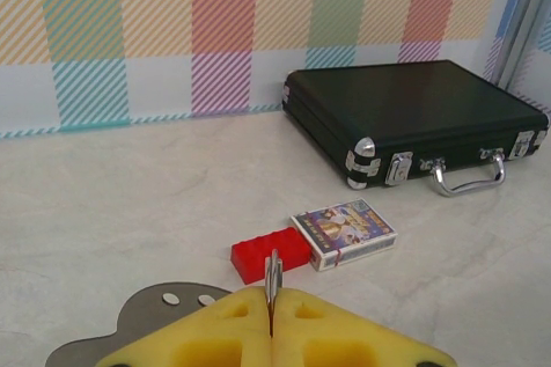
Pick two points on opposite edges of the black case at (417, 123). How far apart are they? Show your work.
Real span ≈ 31.4 cm
Edges: (302, 127), (547, 119)
Span in pixels = √((547 − 302)² + (127 − 119)²) = 245 px
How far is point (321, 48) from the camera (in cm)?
69.0
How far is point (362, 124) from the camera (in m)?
0.509
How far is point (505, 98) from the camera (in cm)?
61.6
